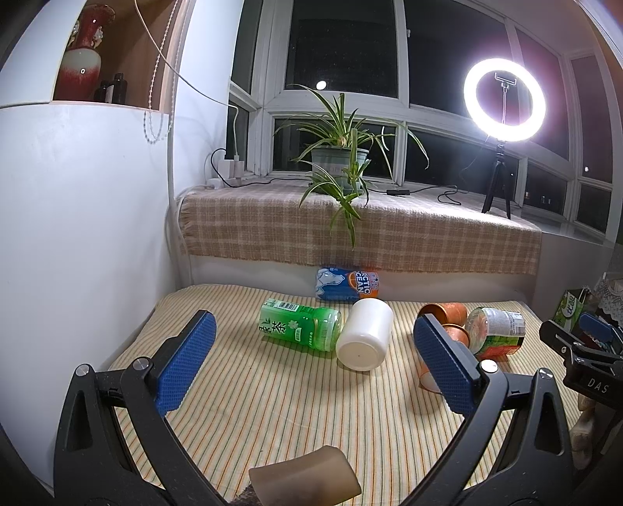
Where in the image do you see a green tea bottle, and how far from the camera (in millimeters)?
(300,325), 329 millimeters

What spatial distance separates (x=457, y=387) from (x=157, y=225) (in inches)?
21.64

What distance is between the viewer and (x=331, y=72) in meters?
1.013

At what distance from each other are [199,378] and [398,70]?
1435 mm

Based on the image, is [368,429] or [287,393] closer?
[368,429]

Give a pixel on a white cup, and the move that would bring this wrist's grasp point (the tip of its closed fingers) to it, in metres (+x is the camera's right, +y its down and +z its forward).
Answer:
(365, 334), offset (0.068, 0.077, 0.157)

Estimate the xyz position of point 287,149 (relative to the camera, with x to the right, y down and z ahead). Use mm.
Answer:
(-130, -514, 1194)

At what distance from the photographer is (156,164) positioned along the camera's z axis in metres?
0.407

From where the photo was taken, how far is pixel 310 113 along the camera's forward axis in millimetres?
1072

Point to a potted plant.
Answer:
[341,164]

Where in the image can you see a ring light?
(504, 99)

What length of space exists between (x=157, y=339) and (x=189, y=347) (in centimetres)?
32.4

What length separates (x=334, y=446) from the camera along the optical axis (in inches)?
7.56

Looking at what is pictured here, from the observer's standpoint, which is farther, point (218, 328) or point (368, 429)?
point (218, 328)

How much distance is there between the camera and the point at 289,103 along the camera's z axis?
1058mm

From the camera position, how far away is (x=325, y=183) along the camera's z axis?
1.295 ft

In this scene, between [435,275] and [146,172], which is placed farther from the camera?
[435,275]

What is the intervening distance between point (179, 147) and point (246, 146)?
27.32 inches

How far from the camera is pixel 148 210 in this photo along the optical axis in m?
0.406

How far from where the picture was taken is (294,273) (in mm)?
512

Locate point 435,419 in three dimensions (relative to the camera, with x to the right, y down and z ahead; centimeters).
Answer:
(15.5, 21.8, 21.3)
